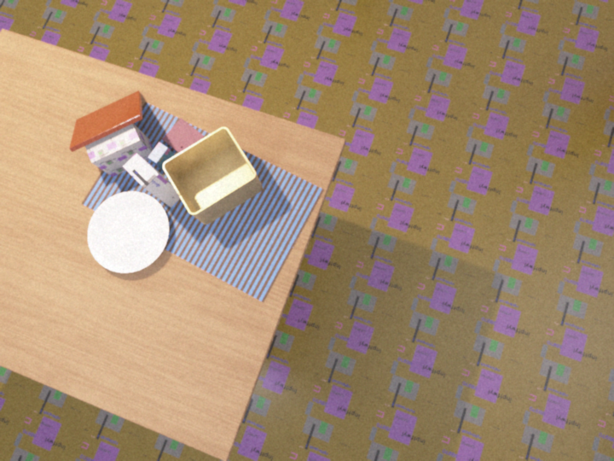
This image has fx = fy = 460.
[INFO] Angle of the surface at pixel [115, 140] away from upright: 90°
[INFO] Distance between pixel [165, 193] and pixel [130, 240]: 15.8 centimeters
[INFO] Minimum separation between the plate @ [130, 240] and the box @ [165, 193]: 1.1 centimeters
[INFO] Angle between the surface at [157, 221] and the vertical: 65°
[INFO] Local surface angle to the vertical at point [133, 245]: 90°
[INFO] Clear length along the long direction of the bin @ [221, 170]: 16.2 centimeters
